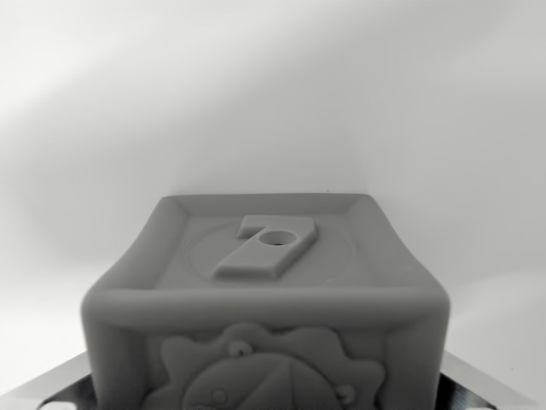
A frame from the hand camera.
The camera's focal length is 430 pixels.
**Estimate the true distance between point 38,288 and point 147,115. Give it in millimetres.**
Around 57 mm.

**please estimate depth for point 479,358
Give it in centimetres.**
It's 12.5 cm away.

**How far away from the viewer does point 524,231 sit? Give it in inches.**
About 4.5 in from the camera.

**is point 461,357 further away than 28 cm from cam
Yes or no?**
No.

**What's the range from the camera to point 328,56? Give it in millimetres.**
Its depth is about 101 mm.

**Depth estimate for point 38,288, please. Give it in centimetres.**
Roughly 11.9 cm from the viewpoint.

